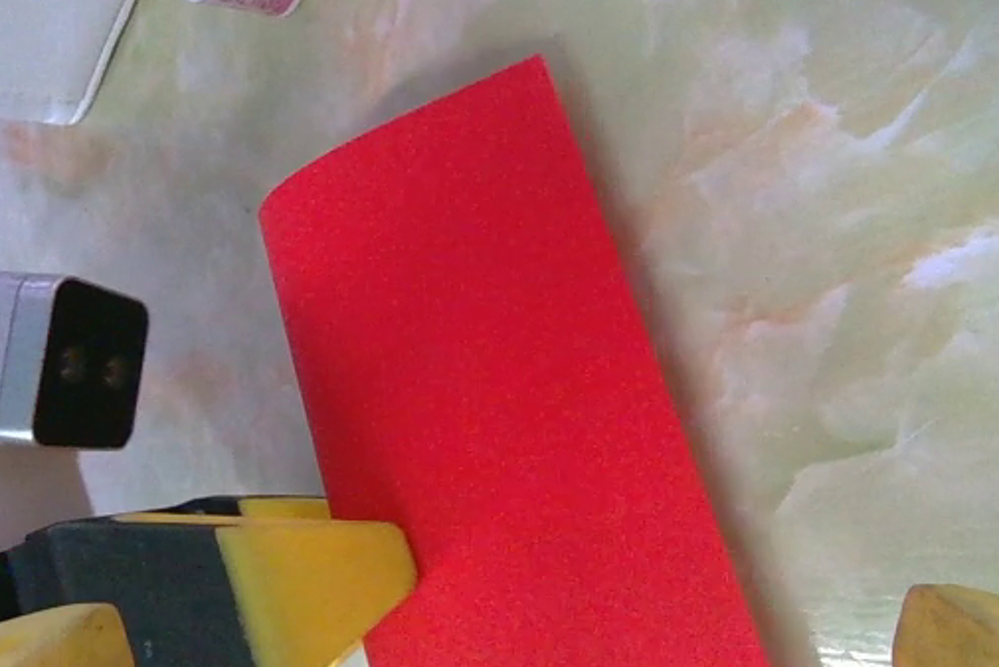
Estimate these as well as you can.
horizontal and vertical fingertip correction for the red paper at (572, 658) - 1.4 cm right, 5.5 cm down.
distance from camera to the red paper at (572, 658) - 15.8 cm.
